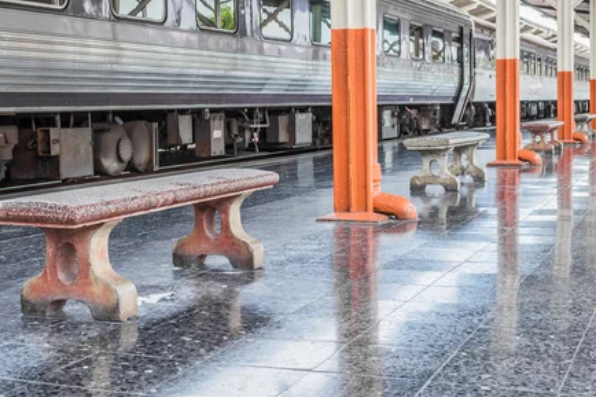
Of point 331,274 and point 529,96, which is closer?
point 331,274

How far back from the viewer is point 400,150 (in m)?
19.6

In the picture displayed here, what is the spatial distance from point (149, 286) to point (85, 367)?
1.76 metres

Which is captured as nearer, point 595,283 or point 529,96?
point 595,283

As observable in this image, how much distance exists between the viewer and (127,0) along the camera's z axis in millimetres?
11710

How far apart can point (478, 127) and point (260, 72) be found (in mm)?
19794

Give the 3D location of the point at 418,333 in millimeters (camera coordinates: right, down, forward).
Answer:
(574, 643, 4737)

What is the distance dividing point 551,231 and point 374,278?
2455mm

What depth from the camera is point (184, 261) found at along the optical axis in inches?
264

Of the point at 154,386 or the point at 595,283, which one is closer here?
the point at 154,386

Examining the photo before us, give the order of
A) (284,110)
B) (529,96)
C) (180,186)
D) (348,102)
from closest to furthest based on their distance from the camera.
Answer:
(180,186) < (348,102) < (284,110) < (529,96)

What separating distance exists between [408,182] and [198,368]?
8687mm

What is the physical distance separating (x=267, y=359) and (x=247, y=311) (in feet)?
3.21

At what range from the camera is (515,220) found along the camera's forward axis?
8.81 m

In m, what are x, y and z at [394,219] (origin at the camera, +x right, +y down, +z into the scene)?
(0.87, 0.19, 8.96)

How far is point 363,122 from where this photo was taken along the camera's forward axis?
9019 millimetres

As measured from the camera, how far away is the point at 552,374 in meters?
3.99

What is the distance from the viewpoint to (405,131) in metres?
25.2

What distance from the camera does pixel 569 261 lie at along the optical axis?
21.7 ft

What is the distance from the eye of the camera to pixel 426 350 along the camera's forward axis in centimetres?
441

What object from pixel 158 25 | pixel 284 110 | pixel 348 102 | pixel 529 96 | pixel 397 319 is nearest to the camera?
pixel 397 319

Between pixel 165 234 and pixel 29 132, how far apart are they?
3.97 metres

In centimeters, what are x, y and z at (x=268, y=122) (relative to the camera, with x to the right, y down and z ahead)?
(-51, -131, 1720)
